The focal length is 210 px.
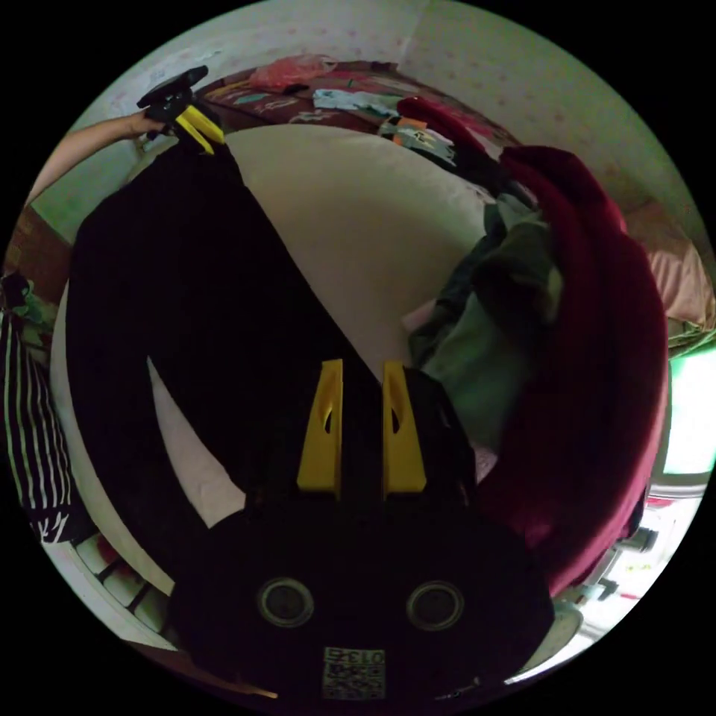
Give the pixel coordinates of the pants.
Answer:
(193, 299)

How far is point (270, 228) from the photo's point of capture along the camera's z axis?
0.320m

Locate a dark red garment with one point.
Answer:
(597, 335)

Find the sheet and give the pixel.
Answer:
(351, 224)

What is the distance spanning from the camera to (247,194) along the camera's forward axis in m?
0.320

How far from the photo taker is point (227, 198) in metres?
0.304
